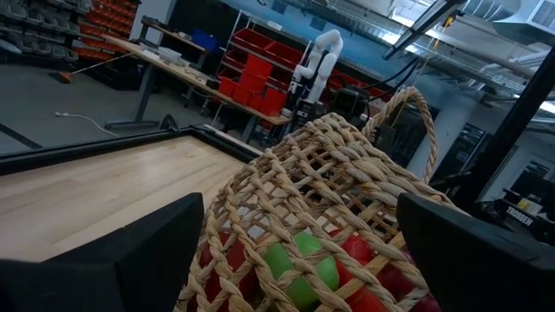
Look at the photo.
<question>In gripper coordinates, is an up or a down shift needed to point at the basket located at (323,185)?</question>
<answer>Down</answer>
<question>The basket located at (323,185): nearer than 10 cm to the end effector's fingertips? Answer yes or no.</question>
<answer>Yes</answer>
